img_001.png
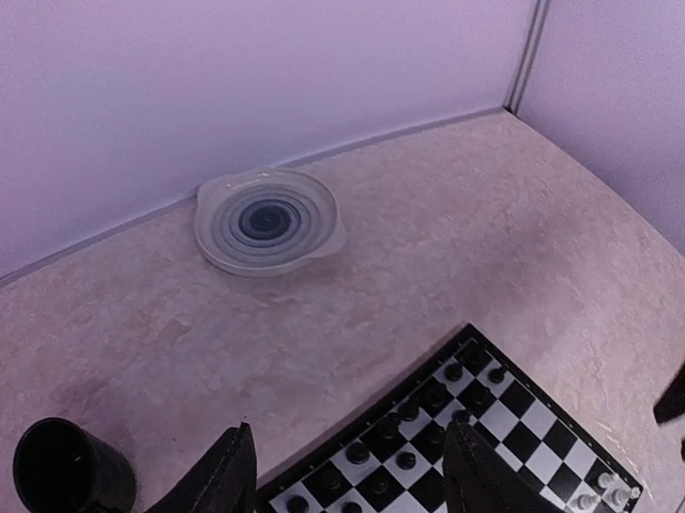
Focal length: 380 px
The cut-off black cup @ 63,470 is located 33.0 cm from the end effector's fingertips.
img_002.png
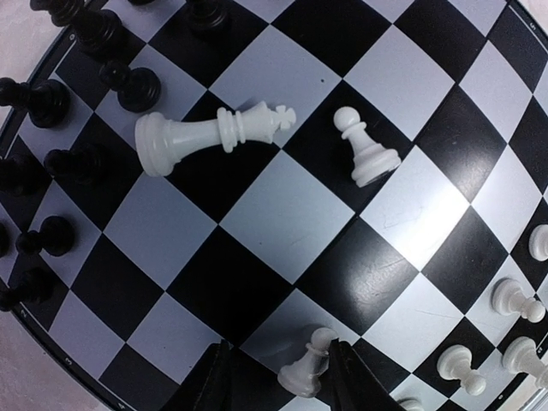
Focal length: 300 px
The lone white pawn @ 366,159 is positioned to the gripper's right.
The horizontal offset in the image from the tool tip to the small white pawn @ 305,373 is 0.9 cm to the right.
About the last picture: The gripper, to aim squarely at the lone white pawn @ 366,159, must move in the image up.
